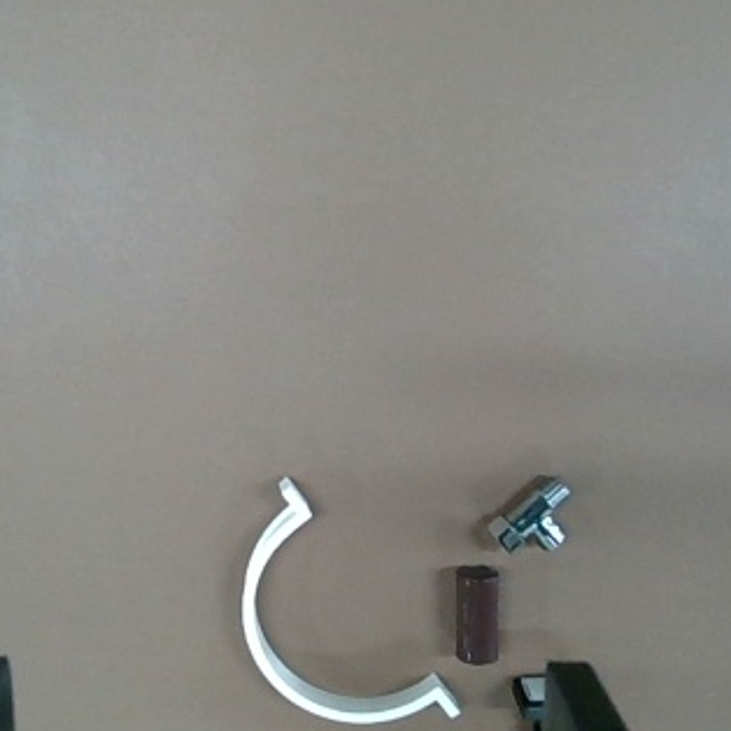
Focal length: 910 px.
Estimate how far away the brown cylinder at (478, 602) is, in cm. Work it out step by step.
Real size ~ 6.6 cm
Edge pixels: (478, 566), (478, 664)
Size in the image = 664 - 566 = 98 px
Depth = focal length * real size / size in the image = 910 * 6.6 / 98 = 61.3 cm
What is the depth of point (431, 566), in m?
0.63
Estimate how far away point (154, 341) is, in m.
0.60
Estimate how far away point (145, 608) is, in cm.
62.1
